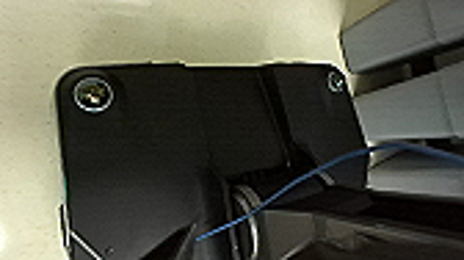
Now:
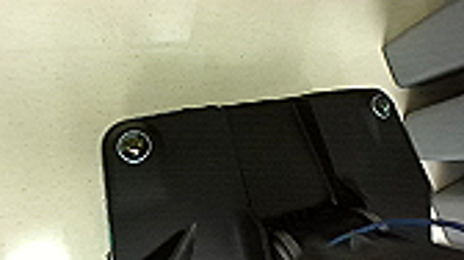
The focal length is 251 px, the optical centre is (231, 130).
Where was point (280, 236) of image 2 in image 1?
[241, 189]
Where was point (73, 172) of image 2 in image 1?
[15, 129]
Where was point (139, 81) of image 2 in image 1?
[96, 36]
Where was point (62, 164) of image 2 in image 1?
[1, 119]
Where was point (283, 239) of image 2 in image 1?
[244, 191]
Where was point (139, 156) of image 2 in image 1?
[98, 105]
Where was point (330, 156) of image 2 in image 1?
[288, 121]
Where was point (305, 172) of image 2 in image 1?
[265, 136]
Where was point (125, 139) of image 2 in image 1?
[82, 87]
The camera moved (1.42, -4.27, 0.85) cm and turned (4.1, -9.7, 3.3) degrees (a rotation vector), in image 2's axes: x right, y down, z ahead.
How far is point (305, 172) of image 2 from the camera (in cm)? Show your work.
In image 1: (265, 136)
Lens distortion: small
With the camera's turn undone = (265, 136) rotated by (-4.1, 9.7, -3.3) degrees = (311, 151)
Disparity in y = 151 − 172 = -21 px
Pixels from centre = 151 − 130 = 21 px
Depth = (focal length × move down − pixels from centre × move ahead) / disparity = (251 × (-4.27) − 21 × 0.85) / (-21) = (-1071.77 − 17.85) / (-21) = -1089.62 / (-21) = 51.9 cm
